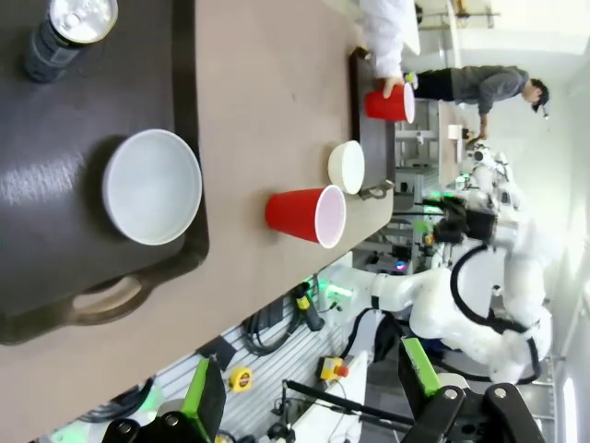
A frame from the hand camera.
Question: Need to know how much deeper the point at (60,279) is than the point at (16,103).
[A] 4 inches
[B] 6 inches
[C] 8 inches
[D] 3 inches
Answer: [D] 3 inches

Question: Need to know how much deeper the point at (359,364) is than the point at (231,94).
[A] 38 inches
[B] 75 inches
[C] 53 inches
[D] 105 inches
Answer: [C] 53 inches

Question: Tell me how far into the scene the point at (218,56) sits, measured from the camera.
[A] 18 inches
[B] 35 inches
Answer: [A] 18 inches

Question: Report the depth value at the point at (533,59).
[A] 127 inches
[B] 68 inches
Answer: [A] 127 inches

Question: What's the as-the-crow-flies distance from the point at (533,59) to the point at (231,94)?
[A] 98 inches
[B] 191 inches
[C] 369 inches
Answer: [B] 191 inches

Question: What depth would a depth sensor at the camera report for the point at (424,40)?
[A] 79 inches
[B] 143 inches
Answer: [B] 143 inches

